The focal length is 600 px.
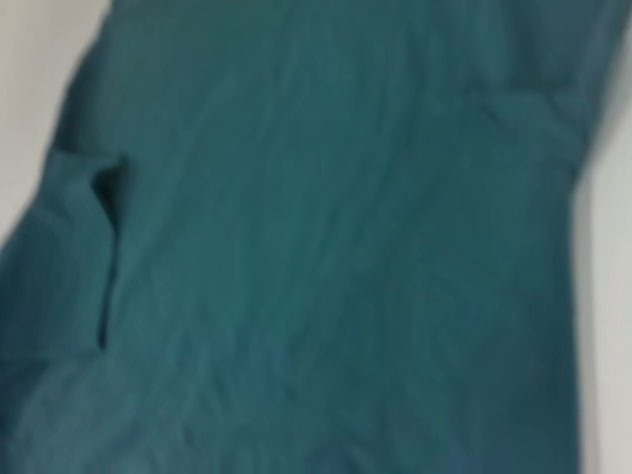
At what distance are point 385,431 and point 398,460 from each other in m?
0.015

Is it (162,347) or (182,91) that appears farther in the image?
(182,91)

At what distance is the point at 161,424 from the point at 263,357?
0.089m

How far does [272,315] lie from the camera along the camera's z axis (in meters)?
0.363

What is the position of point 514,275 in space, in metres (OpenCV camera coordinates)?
(0.093, 0.018, 0.284)

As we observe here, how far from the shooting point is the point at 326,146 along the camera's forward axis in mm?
384

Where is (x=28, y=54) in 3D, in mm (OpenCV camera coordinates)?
(-339, -216, 725)

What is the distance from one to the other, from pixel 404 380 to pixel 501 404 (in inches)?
1.92

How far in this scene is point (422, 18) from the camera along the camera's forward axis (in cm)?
37.2

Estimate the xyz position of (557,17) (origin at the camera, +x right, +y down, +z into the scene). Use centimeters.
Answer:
(12.5, -11.3, 31.4)

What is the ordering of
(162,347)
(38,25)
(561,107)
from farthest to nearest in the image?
(38,25) → (162,347) → (561,107)

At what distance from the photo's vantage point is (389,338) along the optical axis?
0.311 metres

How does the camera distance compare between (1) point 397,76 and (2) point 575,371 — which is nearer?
(2) point 575,371

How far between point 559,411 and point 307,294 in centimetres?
15.0

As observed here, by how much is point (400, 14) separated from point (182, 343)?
25.5cm

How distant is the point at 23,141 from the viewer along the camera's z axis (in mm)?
653

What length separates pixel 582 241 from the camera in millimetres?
272

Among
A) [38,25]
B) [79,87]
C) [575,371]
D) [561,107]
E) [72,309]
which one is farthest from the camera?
[38,25]

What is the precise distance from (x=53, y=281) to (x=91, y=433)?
0.478 ft

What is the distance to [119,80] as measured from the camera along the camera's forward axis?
1.872 feet

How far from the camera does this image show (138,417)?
40.3 cm

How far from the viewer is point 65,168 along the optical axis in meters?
0.563

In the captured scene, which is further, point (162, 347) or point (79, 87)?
point (79, 87)
